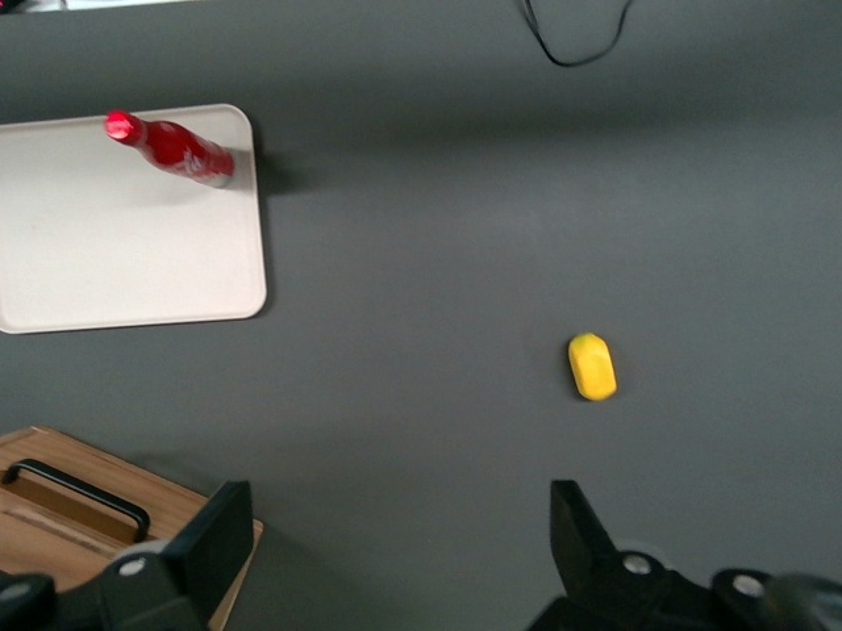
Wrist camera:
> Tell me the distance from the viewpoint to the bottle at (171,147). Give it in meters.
It's 0.508 m away.
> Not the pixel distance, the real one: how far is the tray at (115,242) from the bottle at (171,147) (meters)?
0.221 m or so.
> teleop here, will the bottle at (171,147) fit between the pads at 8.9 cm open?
yep
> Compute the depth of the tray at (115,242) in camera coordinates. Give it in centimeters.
Somewhere near 65.5 cm.
